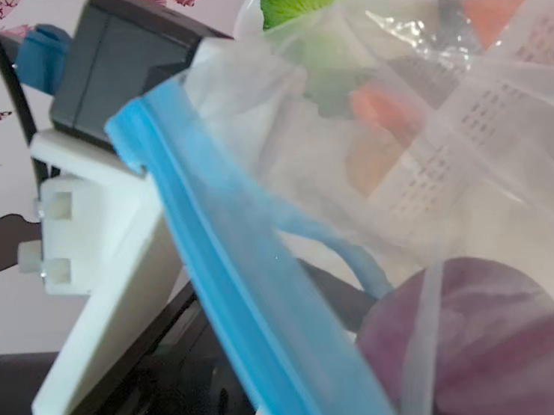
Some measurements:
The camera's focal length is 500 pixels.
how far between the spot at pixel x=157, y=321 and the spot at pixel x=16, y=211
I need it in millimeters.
About 587 mm.
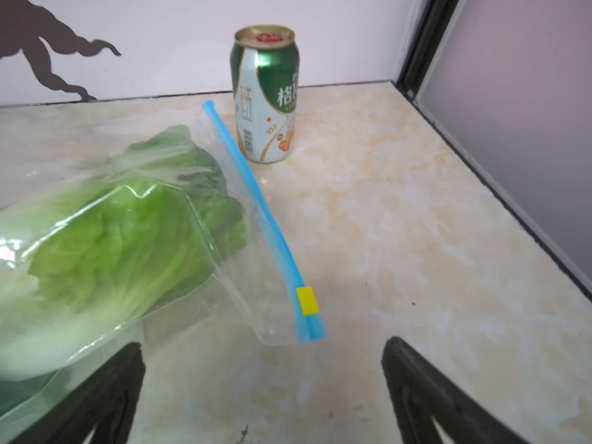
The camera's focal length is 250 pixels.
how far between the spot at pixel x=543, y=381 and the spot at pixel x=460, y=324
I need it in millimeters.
About 49 mm.
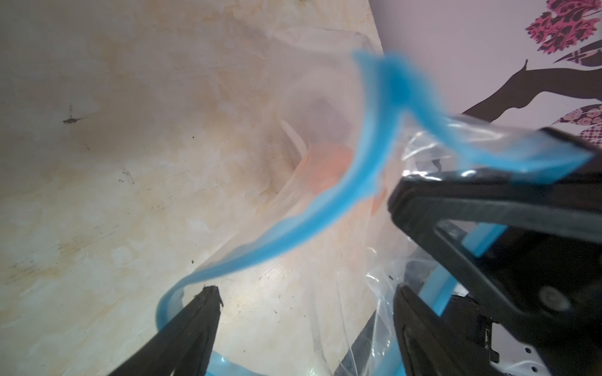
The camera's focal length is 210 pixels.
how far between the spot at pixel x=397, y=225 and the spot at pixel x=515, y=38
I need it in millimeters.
About 557 mm.
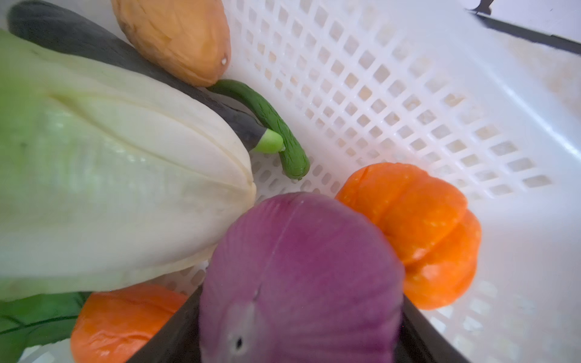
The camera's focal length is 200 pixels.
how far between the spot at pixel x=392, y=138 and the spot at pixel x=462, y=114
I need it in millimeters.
About 37 mm.
